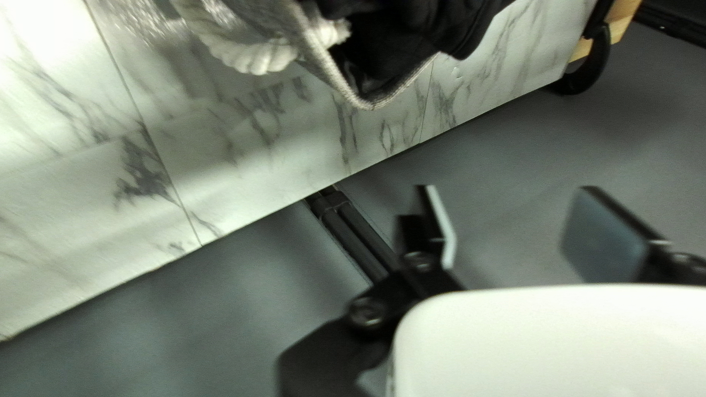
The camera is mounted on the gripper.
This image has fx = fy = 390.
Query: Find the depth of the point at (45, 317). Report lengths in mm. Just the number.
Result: 365
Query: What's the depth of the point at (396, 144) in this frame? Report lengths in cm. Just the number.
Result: 50.2
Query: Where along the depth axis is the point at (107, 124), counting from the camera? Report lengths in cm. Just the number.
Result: 28.6
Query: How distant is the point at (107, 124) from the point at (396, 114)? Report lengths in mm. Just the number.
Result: 302
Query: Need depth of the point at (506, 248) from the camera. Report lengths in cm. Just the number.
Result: 44.8
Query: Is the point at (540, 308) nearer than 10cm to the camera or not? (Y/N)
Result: Y
